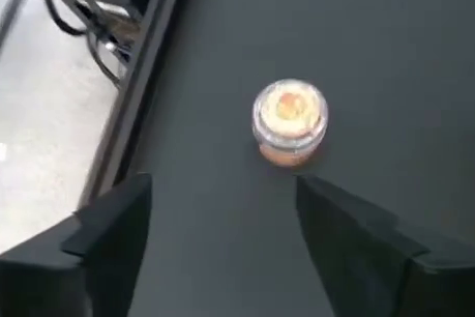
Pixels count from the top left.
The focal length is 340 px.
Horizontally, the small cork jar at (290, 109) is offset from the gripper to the right.
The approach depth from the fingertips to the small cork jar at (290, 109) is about 3 inches.
